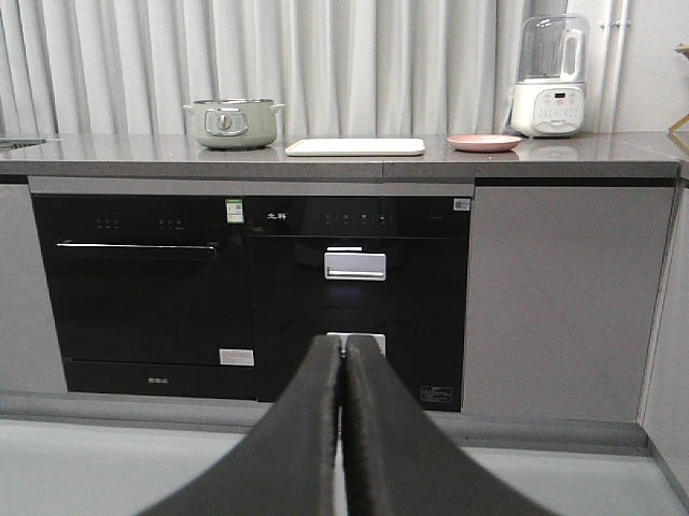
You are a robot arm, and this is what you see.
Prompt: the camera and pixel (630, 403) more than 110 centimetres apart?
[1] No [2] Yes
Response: [2]

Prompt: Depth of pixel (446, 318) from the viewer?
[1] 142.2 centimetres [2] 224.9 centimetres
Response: [1]

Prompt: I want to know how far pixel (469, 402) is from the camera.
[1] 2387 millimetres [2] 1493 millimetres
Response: [2]

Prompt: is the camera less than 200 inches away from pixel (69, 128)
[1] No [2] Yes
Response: [2]

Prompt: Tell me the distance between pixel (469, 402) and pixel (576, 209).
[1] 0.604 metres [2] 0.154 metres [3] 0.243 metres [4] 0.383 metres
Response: [1]

